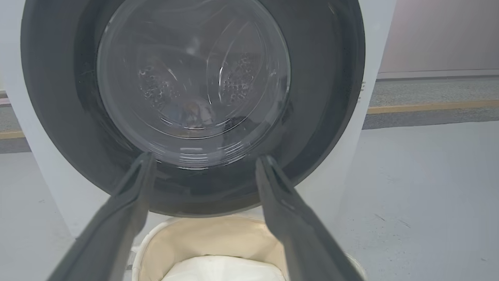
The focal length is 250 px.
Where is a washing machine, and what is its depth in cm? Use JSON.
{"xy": [193, 58], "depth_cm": 38.6}
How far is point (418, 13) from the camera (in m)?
1.30
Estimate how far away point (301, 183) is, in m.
0.50
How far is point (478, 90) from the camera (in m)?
1.29
